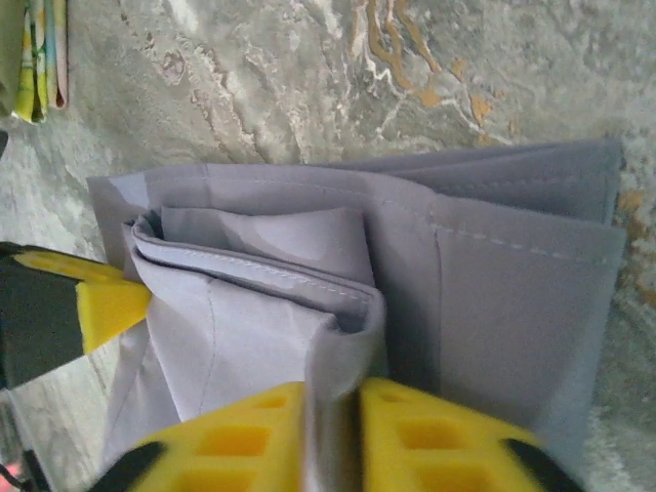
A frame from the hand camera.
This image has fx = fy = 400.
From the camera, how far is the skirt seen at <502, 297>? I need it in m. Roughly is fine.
0.09
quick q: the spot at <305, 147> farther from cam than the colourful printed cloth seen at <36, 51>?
No
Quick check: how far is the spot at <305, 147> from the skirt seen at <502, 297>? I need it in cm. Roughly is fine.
9
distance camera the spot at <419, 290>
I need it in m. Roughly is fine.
0.10
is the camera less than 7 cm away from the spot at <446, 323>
No
